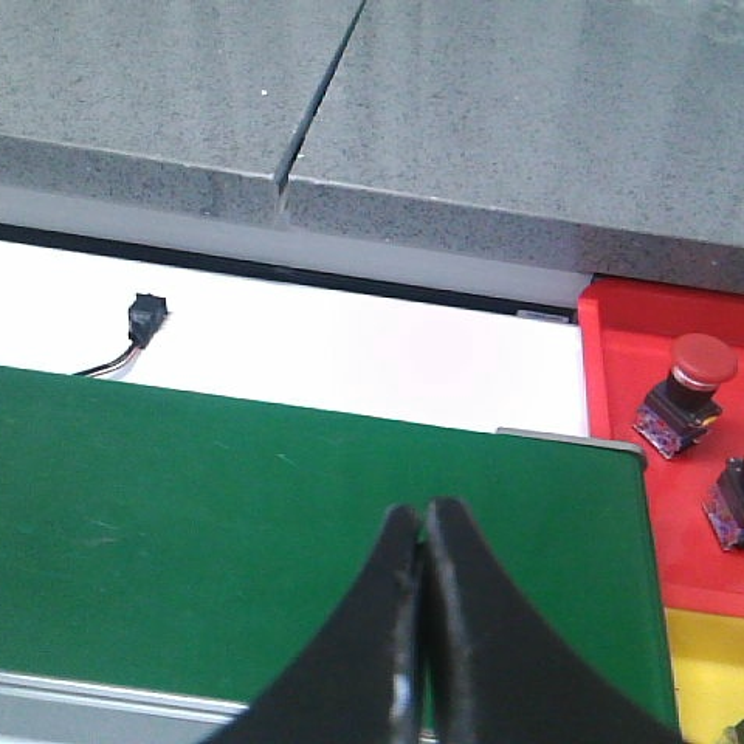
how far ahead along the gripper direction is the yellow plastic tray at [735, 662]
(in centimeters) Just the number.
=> 21.1
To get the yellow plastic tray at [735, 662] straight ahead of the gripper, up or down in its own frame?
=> down
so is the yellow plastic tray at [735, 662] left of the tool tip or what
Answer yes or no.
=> no
